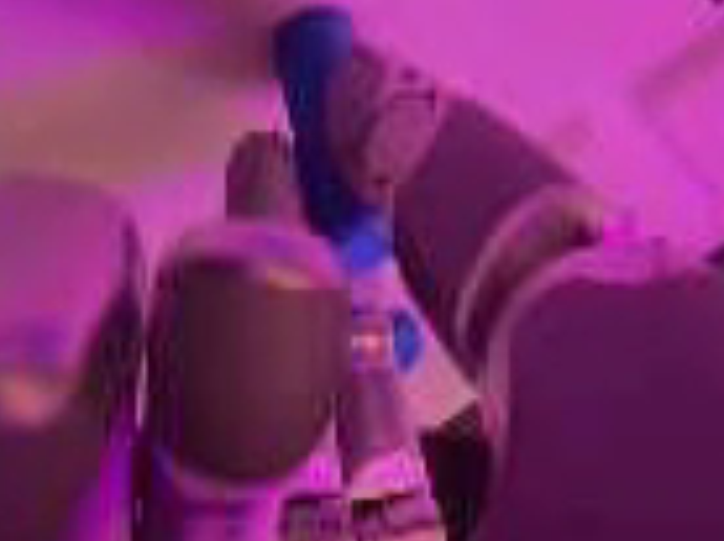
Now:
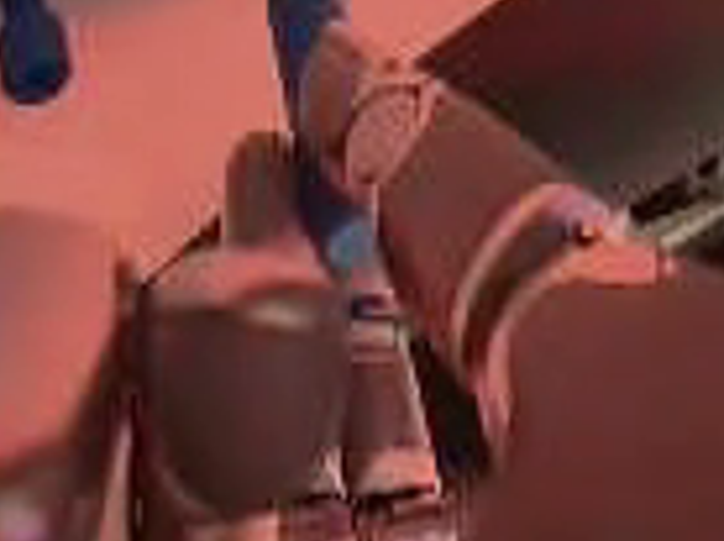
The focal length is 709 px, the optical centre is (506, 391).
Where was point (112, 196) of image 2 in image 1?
[697, 219]
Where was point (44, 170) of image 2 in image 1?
[688, 190]
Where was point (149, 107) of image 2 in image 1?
out of view
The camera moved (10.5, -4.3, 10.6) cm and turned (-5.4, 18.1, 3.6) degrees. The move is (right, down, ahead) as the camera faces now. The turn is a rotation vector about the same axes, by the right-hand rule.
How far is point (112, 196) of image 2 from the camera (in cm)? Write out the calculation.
Match in image 1: (697, 219)
Lens distortion: too large to triangulate
Estimated depth ~ 19.8 cm
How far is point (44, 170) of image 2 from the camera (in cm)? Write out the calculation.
Match in image 1: (688, 190)
Lens distortion: too large to triangulate
Estimated depth ~ 16.4 cm
